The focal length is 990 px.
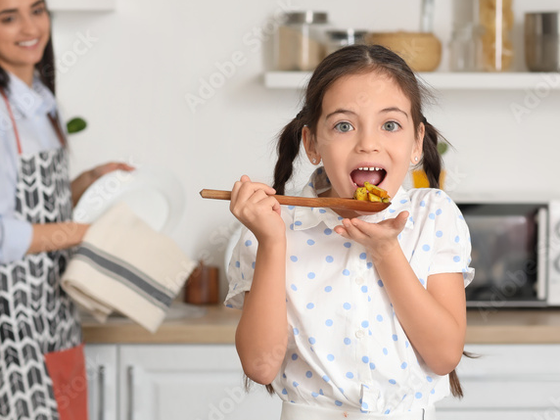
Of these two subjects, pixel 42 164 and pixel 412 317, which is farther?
pixel 42 164

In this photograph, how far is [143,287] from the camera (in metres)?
2.19

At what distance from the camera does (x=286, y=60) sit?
2.63 metres

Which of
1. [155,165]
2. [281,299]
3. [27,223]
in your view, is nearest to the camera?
[281,299]

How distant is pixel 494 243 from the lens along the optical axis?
247 centimetres

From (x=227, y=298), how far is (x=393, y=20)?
62.2 inches

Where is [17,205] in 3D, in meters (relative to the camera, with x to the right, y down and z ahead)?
(-0.55, -0.01, 2.09)

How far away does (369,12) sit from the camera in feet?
9.00

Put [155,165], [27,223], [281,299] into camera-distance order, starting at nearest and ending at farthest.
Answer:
[281,299] → [27,223] → [155,165]

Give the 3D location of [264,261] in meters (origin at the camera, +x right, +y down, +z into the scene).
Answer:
(-0.02, 0.06, 1.16)

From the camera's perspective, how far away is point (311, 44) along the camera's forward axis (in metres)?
2.60

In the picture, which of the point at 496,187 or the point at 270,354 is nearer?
the point at 270,354

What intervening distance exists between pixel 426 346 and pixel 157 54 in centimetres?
172

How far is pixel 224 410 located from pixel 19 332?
533mm

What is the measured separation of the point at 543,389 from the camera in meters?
2.32

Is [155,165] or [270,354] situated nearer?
[270,354]

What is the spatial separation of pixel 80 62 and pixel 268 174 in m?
0.60

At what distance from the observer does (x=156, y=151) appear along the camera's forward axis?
2749mm

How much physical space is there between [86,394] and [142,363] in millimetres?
163

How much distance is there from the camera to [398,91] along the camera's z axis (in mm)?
1240

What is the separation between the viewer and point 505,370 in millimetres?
2320

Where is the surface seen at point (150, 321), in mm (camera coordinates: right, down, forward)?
(-289, 249, 2206)

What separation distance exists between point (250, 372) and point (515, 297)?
1431 mm
